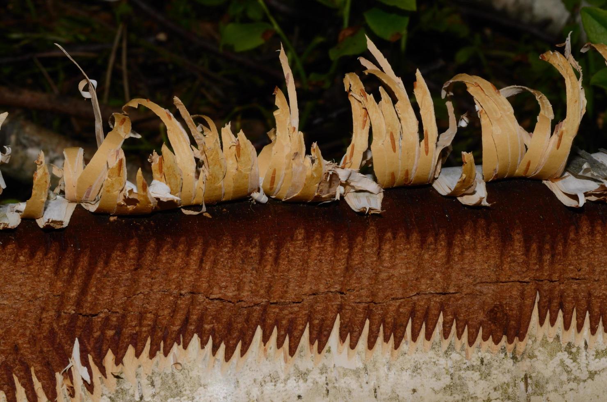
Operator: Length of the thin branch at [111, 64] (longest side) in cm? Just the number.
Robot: 6.1
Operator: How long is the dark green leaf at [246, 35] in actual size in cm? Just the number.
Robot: 3.2
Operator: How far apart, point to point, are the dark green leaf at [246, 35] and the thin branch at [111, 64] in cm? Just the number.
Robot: 17.2
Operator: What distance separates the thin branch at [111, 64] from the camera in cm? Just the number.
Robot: 70.7
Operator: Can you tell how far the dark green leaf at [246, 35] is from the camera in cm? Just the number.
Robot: 57.5
